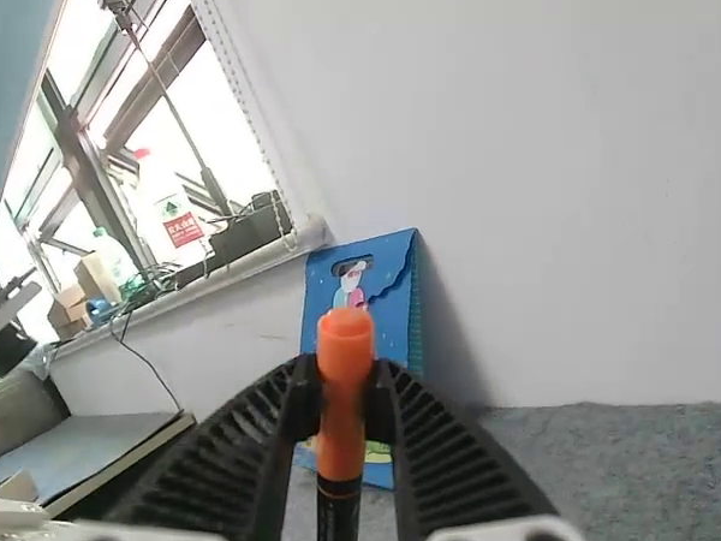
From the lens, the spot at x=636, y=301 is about 44.7 centimeters away.
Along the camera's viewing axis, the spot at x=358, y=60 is 55.1 centimeters out.
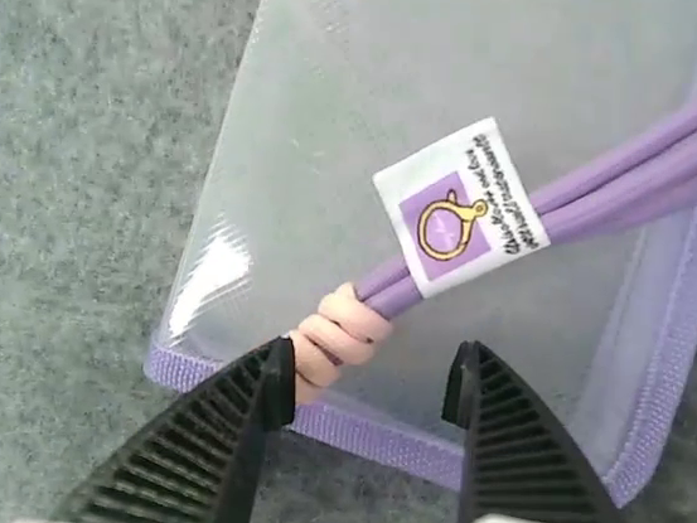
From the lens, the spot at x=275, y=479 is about 15.9 centimeters away.
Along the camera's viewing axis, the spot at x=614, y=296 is 14.9 centimeters out.
